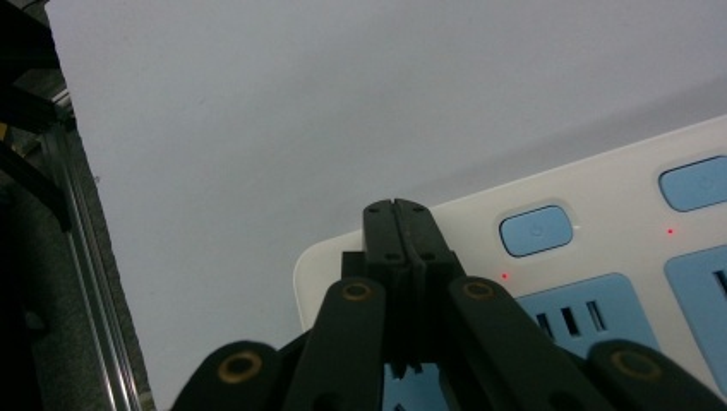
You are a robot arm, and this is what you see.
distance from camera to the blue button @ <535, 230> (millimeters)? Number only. 103
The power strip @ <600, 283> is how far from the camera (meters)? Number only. 0.096
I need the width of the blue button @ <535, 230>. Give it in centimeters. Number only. 1.1
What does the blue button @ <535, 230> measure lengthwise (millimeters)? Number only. 18
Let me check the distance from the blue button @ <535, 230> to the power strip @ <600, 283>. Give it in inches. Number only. 0.8
